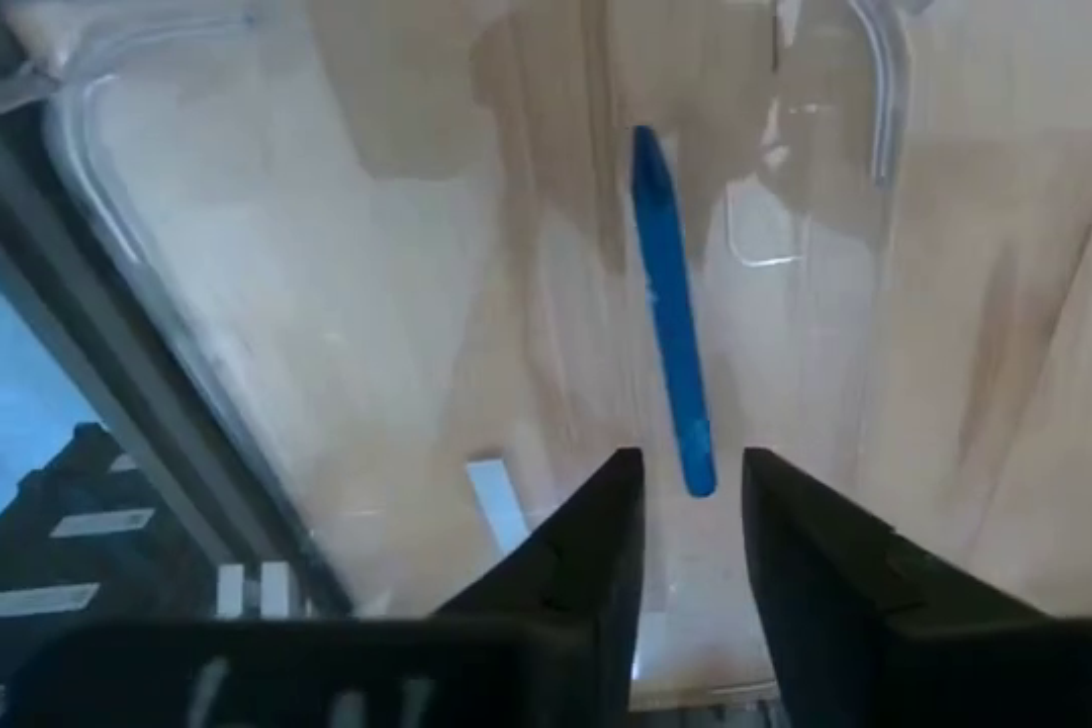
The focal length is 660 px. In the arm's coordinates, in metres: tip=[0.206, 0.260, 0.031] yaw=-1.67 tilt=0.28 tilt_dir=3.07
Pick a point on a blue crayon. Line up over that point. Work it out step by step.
Blue crayon: pixel (666, 304)
Going straight down, the gripper lands at: (692, 348)
Offset right in the image ≈ -0.006 m
Offset up in the image ≈ 0.010 m
Image right, in the arm's axes = (cos(yaw), sin(yaw)) = (cos(-1.67), sin(-1.67)) = (-0.099, -0.995)
Image up, in the arm's axes = (-sin(yaw), cos(yaw)) = (0.995, -0.099)
Move = offset right * image right + offset up * image up = -0.006 * (-0.099, -0.995) + 0.010 * (0.995, -0.099) = (0.011, 0.005) m
Target = tip + move = (0.206, 0.260) + (0.011, 0.005) = (0.217, 0.265) m
Distance to move = sqrt(0.011^2 + 0.005^2) = 0.012 m
Lined up before the move (within 0.02 m)? 0.012 < 0.02, so yes
